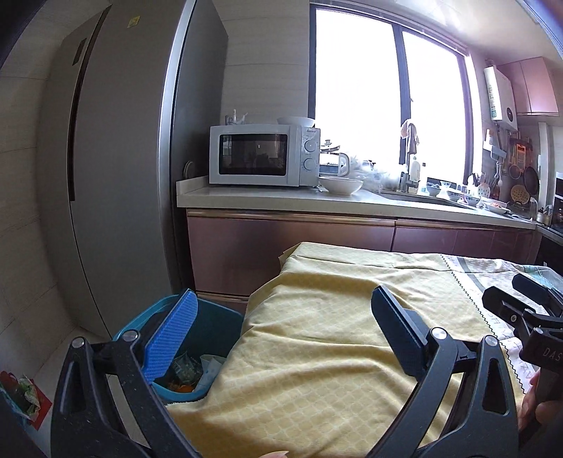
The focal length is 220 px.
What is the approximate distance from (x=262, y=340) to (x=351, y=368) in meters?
0.10

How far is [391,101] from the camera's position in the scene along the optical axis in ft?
3.79

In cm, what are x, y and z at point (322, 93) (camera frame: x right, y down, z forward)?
(24.1, -84.0, 116.1)

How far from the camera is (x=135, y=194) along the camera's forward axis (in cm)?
55.5

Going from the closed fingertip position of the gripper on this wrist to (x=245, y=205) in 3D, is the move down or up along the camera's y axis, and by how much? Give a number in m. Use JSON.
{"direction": "up", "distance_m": 0.102}

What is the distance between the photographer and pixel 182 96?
1.967 ft

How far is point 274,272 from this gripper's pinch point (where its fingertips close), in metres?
0.61

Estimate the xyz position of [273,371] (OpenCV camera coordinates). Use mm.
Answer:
(-10, 138, 174)

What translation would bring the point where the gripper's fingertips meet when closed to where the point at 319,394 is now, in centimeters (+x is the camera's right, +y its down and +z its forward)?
(3.3, 11.7, 2.1)

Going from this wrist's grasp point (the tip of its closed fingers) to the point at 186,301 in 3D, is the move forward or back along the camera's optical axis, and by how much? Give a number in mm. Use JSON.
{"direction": "back", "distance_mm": 36}

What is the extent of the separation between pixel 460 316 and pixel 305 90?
48.93 inches

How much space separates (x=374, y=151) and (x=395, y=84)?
0.56 m

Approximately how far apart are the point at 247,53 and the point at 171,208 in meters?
1.03

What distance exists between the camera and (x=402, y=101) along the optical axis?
114.3 centimetres

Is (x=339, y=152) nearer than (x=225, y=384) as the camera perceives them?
No

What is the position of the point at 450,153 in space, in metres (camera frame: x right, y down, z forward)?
(1.316, -0.585, 1.253)

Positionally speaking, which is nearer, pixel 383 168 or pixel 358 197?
pixel 358 197

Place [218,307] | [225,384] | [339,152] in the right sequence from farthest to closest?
[339,152]
[218,307]
[225,384]

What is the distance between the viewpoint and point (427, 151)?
49.61 inches

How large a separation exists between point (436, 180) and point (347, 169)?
76.8 cm

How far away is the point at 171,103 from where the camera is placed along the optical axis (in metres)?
0.54

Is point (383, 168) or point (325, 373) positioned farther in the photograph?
point (383, 168)

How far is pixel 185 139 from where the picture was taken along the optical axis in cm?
69.1

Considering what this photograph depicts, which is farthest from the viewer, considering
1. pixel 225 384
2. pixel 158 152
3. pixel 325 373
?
pixel 158 152

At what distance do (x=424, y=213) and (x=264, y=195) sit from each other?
0.57 meters

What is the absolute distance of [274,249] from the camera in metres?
0.70

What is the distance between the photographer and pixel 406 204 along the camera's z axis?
0.70m
